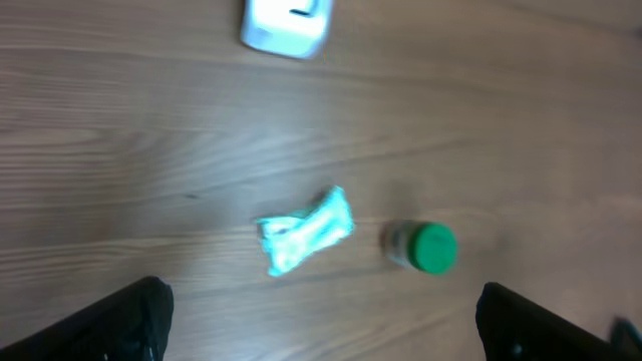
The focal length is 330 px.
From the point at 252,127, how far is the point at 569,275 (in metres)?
0.688

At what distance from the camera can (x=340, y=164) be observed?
0.466m

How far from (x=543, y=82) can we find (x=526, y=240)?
313 millimetres

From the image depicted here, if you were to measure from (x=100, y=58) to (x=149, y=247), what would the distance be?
0.218m

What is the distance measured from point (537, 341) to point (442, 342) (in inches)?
20.94

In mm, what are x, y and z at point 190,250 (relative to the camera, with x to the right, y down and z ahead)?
(-158, 82, 388)

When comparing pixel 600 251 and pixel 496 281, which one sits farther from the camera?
pixel 600 251

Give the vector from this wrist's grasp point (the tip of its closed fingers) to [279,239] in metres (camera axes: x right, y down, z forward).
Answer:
(-0.053, 0.037, 0.307)

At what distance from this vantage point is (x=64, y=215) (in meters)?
0.341

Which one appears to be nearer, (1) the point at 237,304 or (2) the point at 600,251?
(1) the point at 237,304

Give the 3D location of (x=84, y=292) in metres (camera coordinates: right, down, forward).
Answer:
(-0.256, 0.119, 0.346)

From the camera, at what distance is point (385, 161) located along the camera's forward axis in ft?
1.623

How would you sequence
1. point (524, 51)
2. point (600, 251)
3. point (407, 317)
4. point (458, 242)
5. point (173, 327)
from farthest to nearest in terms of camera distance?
point (600, 251) → point (524, 51) → point (458, 242) → point (407, 317) → point (173, 327)

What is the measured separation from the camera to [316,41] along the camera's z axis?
40.5 cm

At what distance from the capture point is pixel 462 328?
545 mm

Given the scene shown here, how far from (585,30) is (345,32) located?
58.9 centimetres

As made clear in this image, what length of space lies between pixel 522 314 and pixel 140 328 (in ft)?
0.310

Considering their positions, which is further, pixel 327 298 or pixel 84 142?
pixel 327 298

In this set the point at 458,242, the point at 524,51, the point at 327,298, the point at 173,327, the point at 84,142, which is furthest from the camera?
the point at 524,51

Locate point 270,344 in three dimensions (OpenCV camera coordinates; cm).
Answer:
(-6.8, 21.2, 42.1)

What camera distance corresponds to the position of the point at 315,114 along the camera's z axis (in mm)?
453

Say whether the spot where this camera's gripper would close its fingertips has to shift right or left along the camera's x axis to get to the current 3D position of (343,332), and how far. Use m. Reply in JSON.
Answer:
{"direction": "right", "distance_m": 0.030}

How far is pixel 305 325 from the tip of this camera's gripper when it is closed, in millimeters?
382

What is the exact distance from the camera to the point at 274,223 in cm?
40.3

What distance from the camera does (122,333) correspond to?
77mm

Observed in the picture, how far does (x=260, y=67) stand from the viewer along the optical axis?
0.426m

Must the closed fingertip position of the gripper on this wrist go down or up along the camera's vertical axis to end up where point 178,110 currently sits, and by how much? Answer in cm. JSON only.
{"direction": "up", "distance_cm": 11.8}
